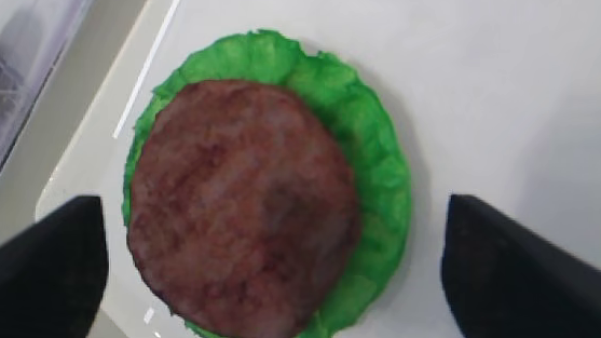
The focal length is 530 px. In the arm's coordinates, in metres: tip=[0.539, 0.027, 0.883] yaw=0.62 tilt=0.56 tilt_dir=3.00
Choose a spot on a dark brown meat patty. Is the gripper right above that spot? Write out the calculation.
Dark brown meat patty: at (245, 228)
Spot straight below the gripper: (339, 198)
Offset right in the picture ≈ -0.028 m
Offset up in the picture ≈ -0.010 m
Picture right, in the arm's axes = (cos(yaw), sin(yaw)) = (cos(0.62), sin(0.62)) = (0.814, 0.581)
Picture up, in the arm's axes = (-sin(yaw), cos(yaw)) = (-0.581, 0.814)
Move = offset right × picture right + offset up × picture up = -0.028 × (0.814, 0.581) + (-0.010) × (-0.581, 0.814) = (-0.017, -0.024) m
Target = tip + move = (0.539, 0.027) + (-0.017, -0.024) = (0.522, 0.003) m
Length of the move = √((-0.017)² + (-0.024)²) = 0.029 m
Lined up (within 0.02 m)? 0.029 ≥ 0.02, so no
